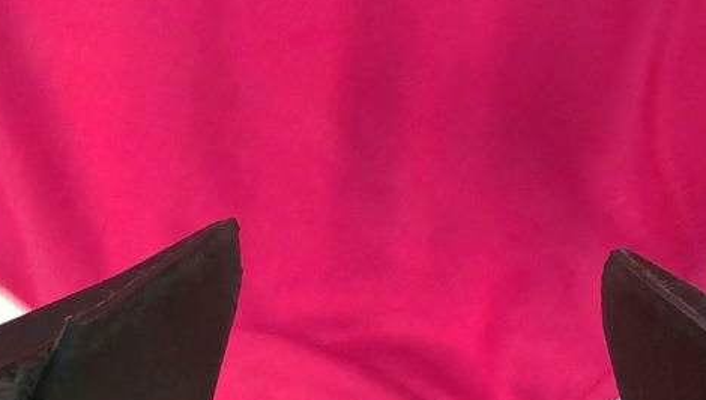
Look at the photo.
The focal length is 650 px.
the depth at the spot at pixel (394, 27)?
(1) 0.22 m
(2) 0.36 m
1
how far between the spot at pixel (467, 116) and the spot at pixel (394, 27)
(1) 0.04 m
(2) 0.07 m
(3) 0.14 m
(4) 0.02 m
1
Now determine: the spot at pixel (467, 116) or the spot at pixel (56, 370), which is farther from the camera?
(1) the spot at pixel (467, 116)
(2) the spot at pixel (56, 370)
1
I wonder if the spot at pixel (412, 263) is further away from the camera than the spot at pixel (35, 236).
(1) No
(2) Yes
1
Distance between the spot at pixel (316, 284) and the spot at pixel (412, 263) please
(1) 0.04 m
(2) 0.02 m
1
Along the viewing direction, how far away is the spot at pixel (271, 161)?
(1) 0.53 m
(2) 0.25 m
2
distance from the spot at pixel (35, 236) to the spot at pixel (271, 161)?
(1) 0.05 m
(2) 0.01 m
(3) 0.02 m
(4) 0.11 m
4
